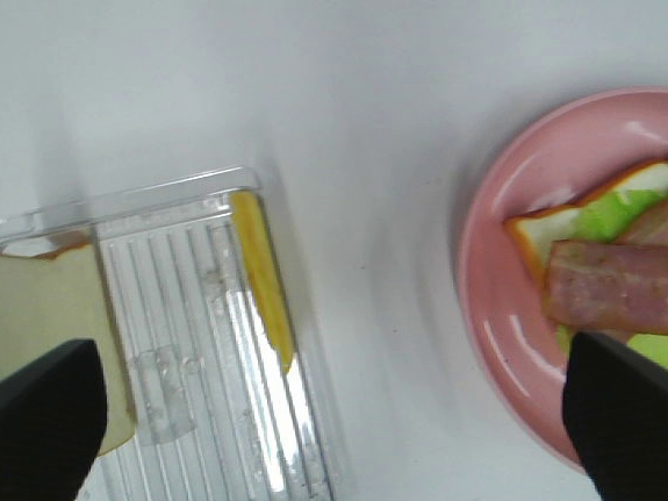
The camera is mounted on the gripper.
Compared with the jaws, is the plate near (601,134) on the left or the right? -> Right.
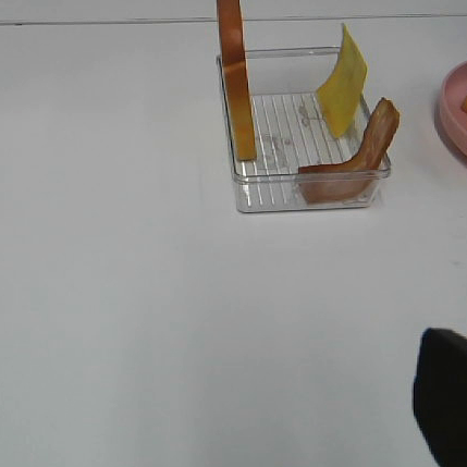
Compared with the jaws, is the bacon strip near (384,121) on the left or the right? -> Right.
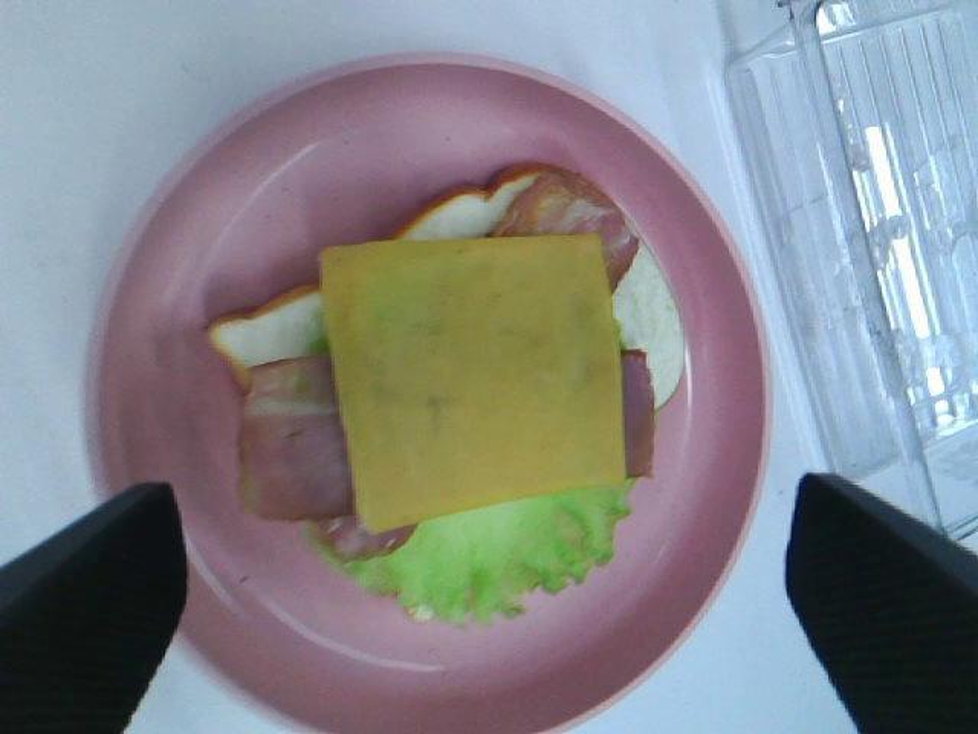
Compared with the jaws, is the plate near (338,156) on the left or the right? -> Left.
